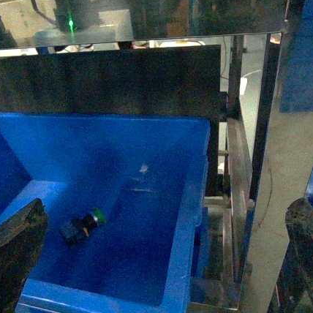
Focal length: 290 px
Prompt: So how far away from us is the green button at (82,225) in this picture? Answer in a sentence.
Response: In camera coordinates, the green button at (82,225) has a depth of 50.2 cm.

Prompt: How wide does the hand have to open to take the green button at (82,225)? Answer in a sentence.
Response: Measured across, the green button at (82,225) comes to 3.8 cm.

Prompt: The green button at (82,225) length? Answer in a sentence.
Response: The longest side of the green button at (82,225) is approximately 7.3 cm.

